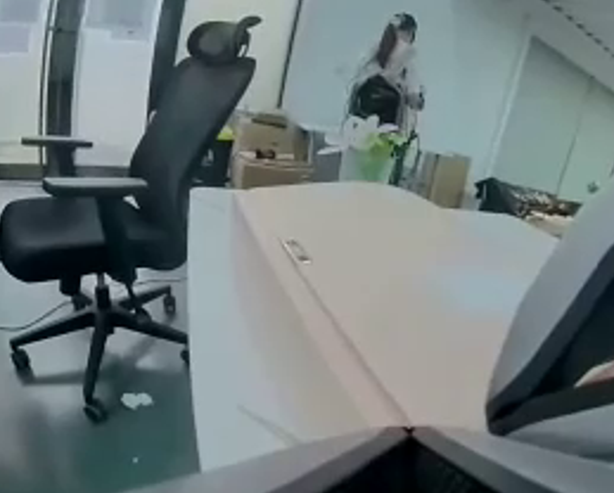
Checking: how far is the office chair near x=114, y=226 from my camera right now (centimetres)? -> ~86.9 centimetres
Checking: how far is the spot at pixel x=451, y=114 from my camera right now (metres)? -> ~3.053 metres
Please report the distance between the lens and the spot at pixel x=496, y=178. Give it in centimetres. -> ~322.4 centimetres
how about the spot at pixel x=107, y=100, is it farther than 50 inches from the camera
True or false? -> true
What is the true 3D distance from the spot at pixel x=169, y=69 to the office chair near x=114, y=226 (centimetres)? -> ~224.5 centimetres
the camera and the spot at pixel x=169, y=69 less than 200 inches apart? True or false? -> true
